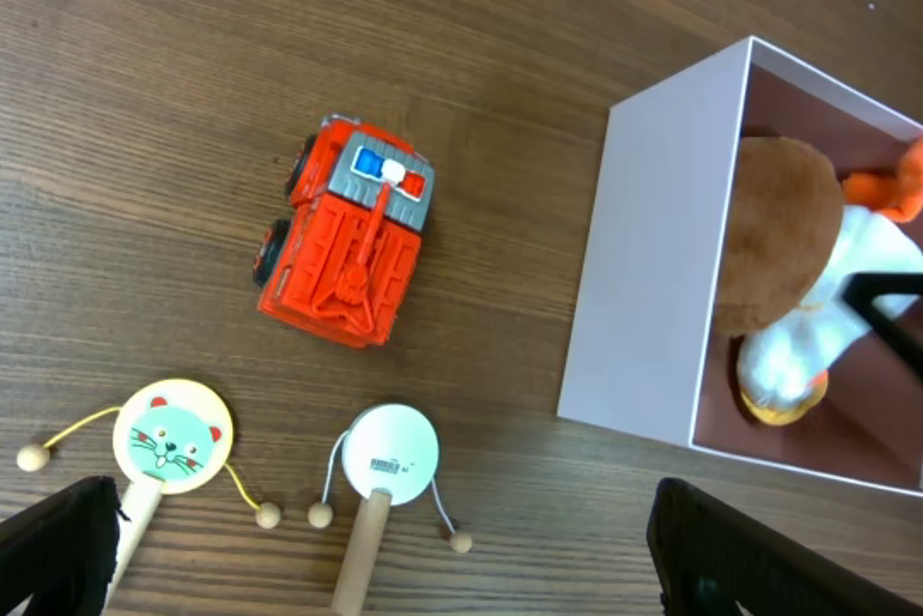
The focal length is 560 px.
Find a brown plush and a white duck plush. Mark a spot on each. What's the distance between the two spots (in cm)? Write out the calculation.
Brown plush: pixel (787, 189), depth ≈ 27.1 cm
White duck plush: pixel (790, 351), depth ≈ 32.4 cm
Gap in the image plane ≈ 9.4 cm
Depth gap = 32.4 - 27.1 = 5.3 cm
Total distance = sqrt(gap in the image plane^2 + depth gap^2) = sqrt(9.4^2 + 5.3^2) = 10.8 cm
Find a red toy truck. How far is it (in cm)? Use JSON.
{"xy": [335, 264], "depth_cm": 21.0}
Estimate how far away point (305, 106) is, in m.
0.277
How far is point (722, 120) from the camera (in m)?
0.257
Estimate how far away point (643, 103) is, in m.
0.311
